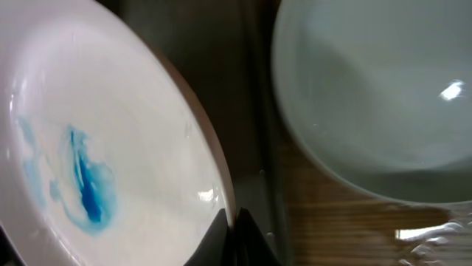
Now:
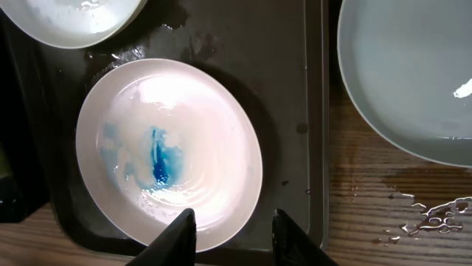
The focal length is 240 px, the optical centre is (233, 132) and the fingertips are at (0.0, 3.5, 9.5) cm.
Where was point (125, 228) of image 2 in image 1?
out of view
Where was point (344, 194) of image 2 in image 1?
[310, 235]
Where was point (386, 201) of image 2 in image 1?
[355, 240]
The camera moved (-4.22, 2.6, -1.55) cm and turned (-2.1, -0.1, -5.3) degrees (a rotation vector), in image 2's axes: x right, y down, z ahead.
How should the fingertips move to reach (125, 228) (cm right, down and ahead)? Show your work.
In image 1: out of view, so can't triangulate
Depth ≈ 25.6 cm
Right of the camera ≈ -11.6 cm
Down from the camera ≈ 10.4 cm
From the fingertips = (right, down, depth) − fingertips = (-11.6, 10.4, 25.6) − (0.0, 3.5, 9.5) = (-11.6, 6.9, 16.1) cm
Between the fingers? no
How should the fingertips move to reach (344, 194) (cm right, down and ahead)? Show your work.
In image 1: (310, 235)
Lens distortion: small
With the camera's turn undone = (310, 235) rotated by (2.1, 0.1, 5.3) degrees = (300, 231)
Shift in x = 300 − 344 = -44 px
Pixels from centre = 300 − 233 = 67 px
Depth = (focal length × move right − pixels from centre × move ahead) ÷ shift = (240 × (-4.22) − 67 × (-1.55)) ÷ (-44) = (-1012.8 − (-103.85)) ÷ (-44) = -908.95 ÷ (-44) = 20.7 cm
Right of the camera = (x − centre x) × depth ÷ focal length = (344 − 233) × 20.7 ÷ 240 = 9.6 cm
Down from the camera = (y − centre y) × depth ÷ focal length = (194 − 132) × 20.7 ÷ 240 = 5.3 cm
From the fingertips = (right, down, depth) − fingertips = (9.6, 5.3, 20.7) − (0.0, 3.5, 9.5) = (9.6, 1.8, 11.2) cm
Between the fingers? no
